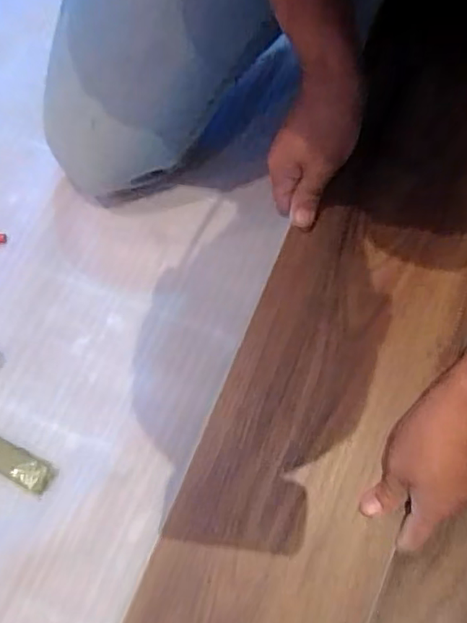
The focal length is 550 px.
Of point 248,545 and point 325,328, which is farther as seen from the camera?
point 325,328

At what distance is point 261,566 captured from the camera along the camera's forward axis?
0.429 meters

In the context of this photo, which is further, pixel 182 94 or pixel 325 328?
pixel 182 94

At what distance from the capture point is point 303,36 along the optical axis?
46.1 cm

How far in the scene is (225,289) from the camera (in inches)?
23.19

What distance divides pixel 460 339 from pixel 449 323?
1.6 cm

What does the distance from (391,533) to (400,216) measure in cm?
27.9

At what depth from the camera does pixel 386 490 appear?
42.9cm

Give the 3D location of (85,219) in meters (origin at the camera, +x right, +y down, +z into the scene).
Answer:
(-0.165, -0.096, 0.638)

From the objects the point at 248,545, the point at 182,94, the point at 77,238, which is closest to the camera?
the point at 248,545

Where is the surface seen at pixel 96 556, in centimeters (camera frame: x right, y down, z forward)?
(-12.3, 22.2, 47.0)

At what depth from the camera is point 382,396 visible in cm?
46.6

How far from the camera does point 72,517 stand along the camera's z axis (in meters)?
0.482

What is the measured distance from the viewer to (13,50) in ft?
2.396

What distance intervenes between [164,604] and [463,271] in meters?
0.383

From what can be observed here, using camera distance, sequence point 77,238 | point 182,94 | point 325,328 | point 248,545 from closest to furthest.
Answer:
point 248,545 < point 325,328 < point 182,94 < point 77,238

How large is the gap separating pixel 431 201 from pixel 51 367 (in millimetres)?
398

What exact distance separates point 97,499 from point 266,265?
29.4 cm

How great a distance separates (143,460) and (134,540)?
73 millimetres

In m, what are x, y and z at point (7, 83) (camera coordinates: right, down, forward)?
(-0.274, -0.269, 0.714)

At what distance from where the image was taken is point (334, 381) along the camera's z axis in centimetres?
47.2

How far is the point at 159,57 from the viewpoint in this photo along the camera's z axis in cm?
51.5
